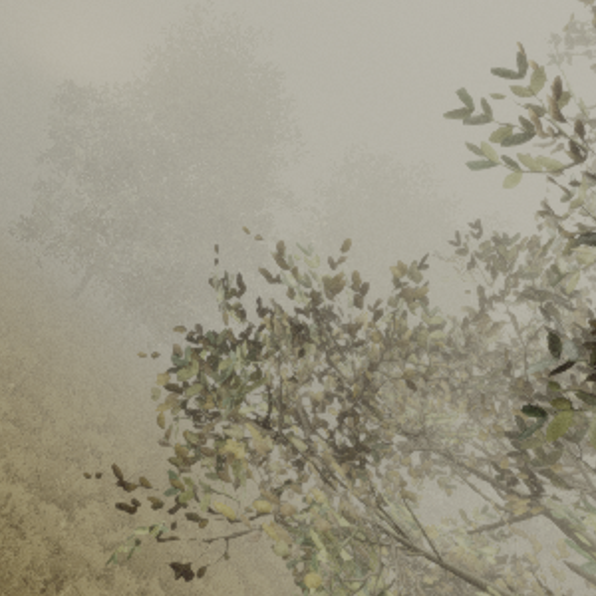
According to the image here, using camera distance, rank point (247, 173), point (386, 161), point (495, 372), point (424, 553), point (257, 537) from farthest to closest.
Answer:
point (386, 161), point (247, 173), point (495, 372), point (424, 553), point (257, 537)

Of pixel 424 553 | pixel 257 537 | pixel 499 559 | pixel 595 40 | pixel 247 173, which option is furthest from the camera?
pixel 247 173

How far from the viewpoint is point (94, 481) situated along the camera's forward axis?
10.9 metres

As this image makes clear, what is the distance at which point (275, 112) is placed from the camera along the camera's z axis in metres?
32.4

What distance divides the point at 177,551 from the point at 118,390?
388 inches

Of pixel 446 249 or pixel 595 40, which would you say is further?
pixel 446 249

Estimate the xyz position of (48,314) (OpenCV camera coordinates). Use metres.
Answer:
(-9.83, 0.67, 23.80)

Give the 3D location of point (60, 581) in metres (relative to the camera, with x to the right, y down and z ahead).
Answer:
(-3.16, 3.70, 8.36)

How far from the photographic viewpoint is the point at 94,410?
15.4m

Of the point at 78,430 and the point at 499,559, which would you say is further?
the point at 78,430

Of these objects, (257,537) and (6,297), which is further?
(6,297)

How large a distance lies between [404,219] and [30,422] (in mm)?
29735

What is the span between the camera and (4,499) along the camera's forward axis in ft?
27.3

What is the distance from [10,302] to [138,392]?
18.4ft

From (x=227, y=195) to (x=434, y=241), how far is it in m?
12.7

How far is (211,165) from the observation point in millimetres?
34295

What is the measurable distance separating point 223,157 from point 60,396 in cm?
2263

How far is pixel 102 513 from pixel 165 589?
156 centimetres

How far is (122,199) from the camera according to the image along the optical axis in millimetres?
28793
